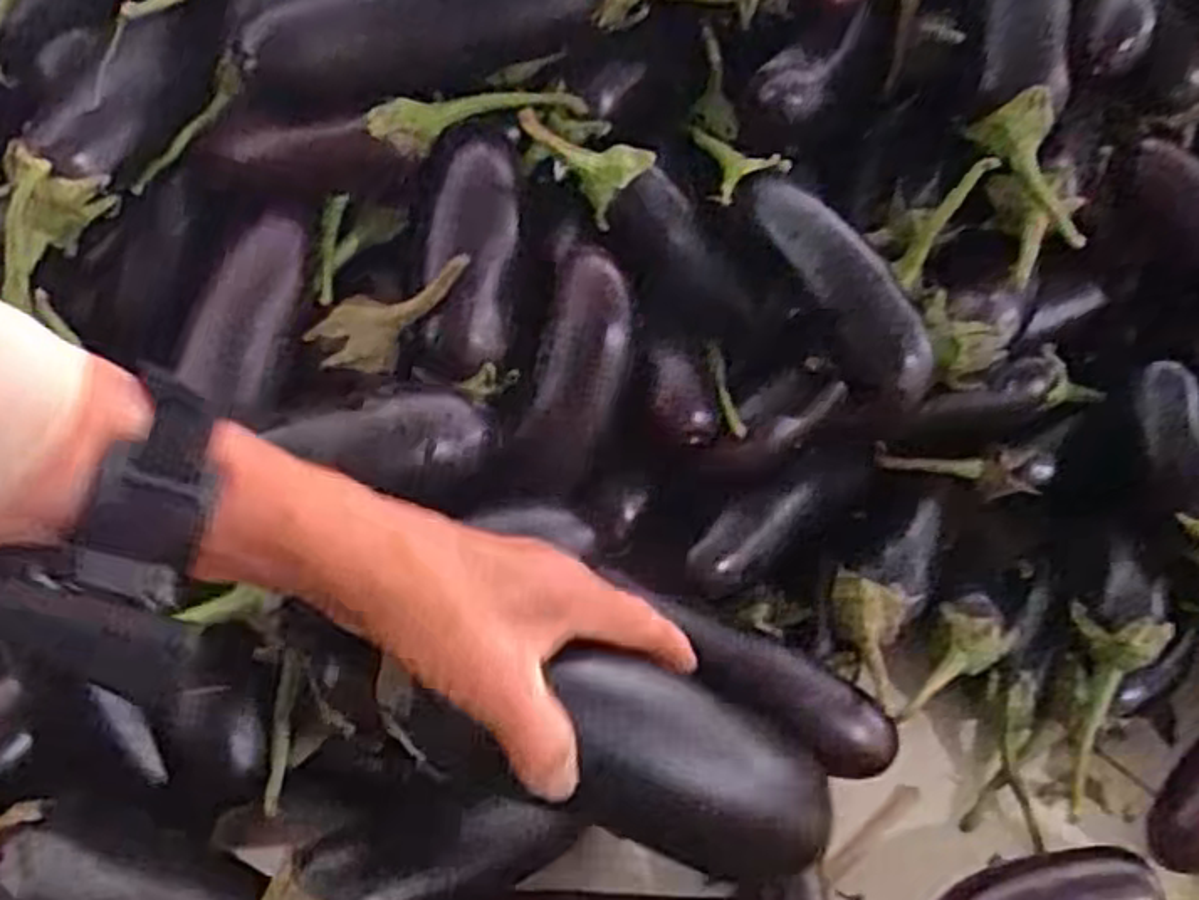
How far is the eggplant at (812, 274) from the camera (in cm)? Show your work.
Edge pixels: (738, 183), (928, 390)
Physical span ≈ 14.7 cm
Span in pixels = √((928 − 738)² + (390 − 183)²) = 281 px
Focal length ≈ 1030 px
Distance from the camera = focal length × physical span ÷ span in pixels = 1030 × 14.7 ÷ 281 = 53.9 cm
